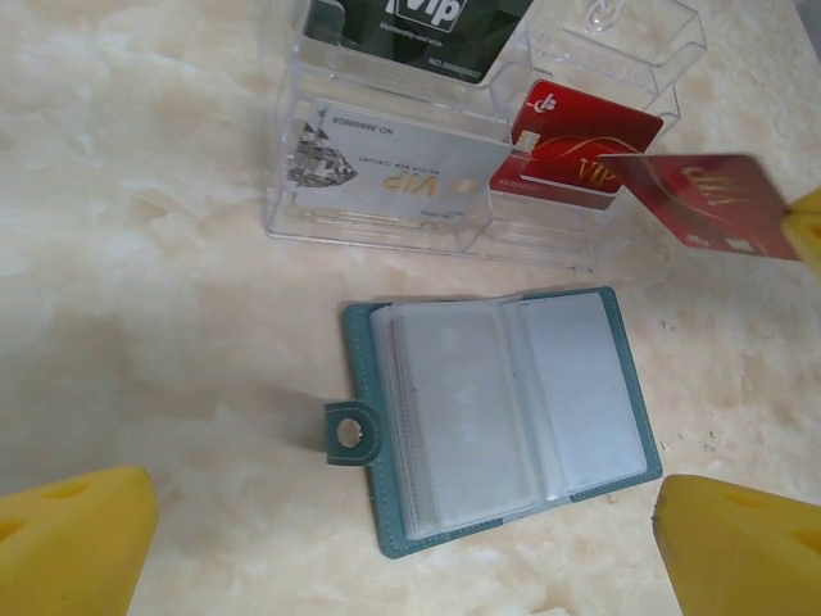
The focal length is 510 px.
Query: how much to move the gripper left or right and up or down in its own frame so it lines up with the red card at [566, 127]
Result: Right: 3.0 inches, then up: 1.8 inches
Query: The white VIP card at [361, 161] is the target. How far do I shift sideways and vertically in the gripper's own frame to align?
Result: Left: 0.7 inches, then up: 1.5 inches
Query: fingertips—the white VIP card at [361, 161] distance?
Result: About 5.8 inches
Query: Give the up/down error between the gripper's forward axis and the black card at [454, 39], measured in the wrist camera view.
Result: Up: 3.3 inches
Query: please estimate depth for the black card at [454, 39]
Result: About 8.4 inches
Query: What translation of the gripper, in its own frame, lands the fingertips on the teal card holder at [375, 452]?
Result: Left: 0.5 inches, then down: 2.4 inches, then forward: 3.1 inches
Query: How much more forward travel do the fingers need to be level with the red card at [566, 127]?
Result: About 7.2 inches
